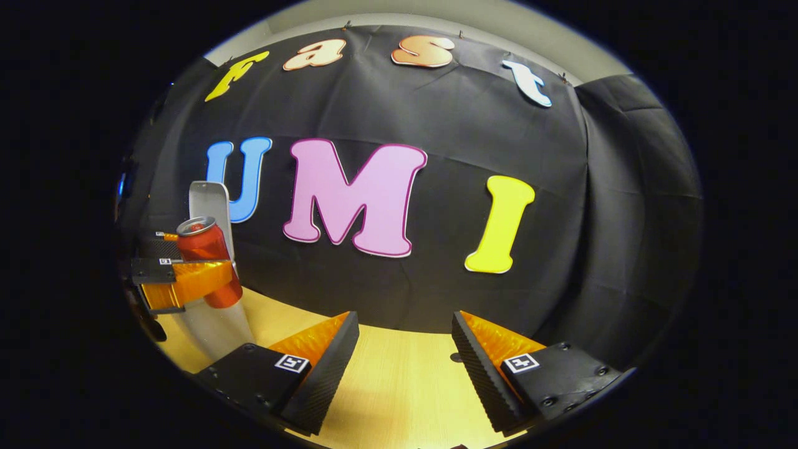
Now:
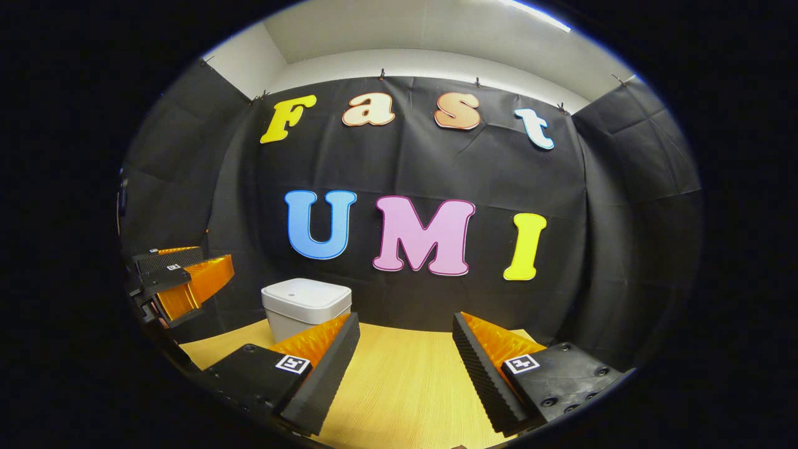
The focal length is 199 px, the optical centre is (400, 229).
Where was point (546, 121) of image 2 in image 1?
[543, 81]
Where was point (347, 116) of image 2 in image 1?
[289, 62]
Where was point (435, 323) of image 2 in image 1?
[367, 317]
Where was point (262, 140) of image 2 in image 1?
[207, 98]
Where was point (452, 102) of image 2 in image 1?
[419, 43]
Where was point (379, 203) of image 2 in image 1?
[294, 149]
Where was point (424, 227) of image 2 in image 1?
[348, 181]
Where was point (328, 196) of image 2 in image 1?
[243, 144]
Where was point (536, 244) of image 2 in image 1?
[517, 223]
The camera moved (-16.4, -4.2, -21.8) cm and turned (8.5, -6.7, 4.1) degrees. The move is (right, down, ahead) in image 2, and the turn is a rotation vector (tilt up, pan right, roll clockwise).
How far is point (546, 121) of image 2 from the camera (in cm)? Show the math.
In image 1: (543, 81)
Lens distortion: too large to triangulate
Depth ≈ 66.3 cm
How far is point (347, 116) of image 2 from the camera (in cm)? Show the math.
In image 1: (289, 62)
Lens distortion: too large to triangulate
Depth ≈ 73.6 cm
